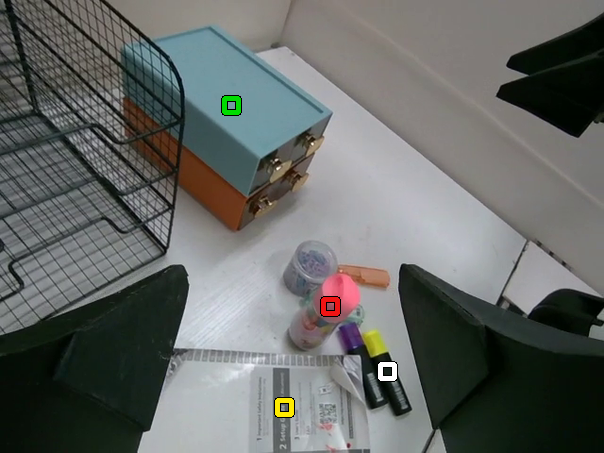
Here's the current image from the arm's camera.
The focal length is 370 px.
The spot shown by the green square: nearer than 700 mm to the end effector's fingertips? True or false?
true
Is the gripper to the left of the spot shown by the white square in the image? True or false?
true
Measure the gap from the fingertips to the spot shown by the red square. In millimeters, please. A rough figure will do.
Distance is 231 mm.
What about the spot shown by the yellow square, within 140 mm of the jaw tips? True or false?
false
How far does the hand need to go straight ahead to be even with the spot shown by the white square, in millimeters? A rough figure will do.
I'd say 72 mm.
